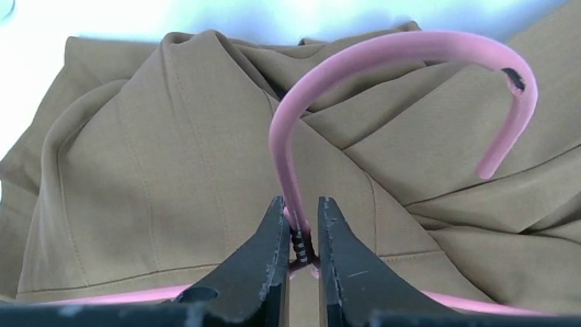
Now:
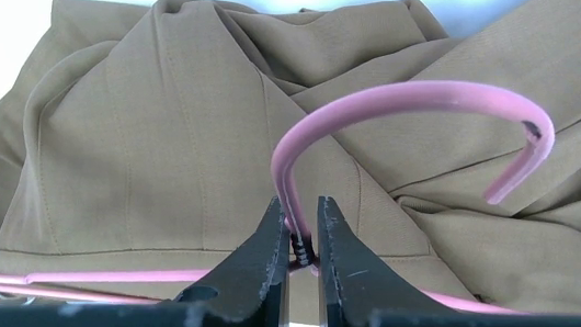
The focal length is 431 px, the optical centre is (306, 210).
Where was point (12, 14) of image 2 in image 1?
[29, 57]
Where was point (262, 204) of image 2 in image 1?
hidden
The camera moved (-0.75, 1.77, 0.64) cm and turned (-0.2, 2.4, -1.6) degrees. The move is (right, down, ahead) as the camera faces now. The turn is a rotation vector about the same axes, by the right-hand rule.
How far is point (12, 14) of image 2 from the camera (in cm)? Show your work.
Match in image 1: (29, 57)
Lens distortion: small
With the camera's turn undone = (29, 57) rotated by (0.2, -2.4, 1.6) degrees = (7, 43)
Shift in y = 43 - 14 = 29 px
Pixels from centre = 43 - 210 = -167 px
Depth = (focal length * move down - pixels from centre * move ahead) / shift = (431 * 1.77 - (-167) * 0.64) / 29 = (762.87 - (-106.88)) / 29 = 869.75 / 29 = 30.0 cm
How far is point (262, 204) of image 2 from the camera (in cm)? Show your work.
Match in image 1: hidden, so can't triangulate
Depth by eye: about 25.8 cm
